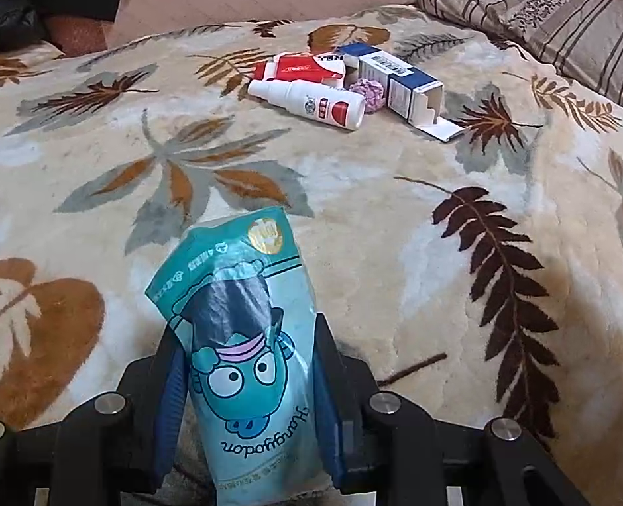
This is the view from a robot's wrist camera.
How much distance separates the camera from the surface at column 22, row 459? 5.8 cm
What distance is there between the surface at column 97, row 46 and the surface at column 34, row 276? 48.0 cm
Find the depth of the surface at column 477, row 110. 34.9 cm
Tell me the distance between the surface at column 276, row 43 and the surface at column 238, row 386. 45.1 cm
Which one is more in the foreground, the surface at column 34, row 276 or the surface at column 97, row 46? The surface at column 34, row 276
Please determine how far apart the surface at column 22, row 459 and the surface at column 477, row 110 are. 40.2 cm
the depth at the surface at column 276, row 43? 44.3 cm
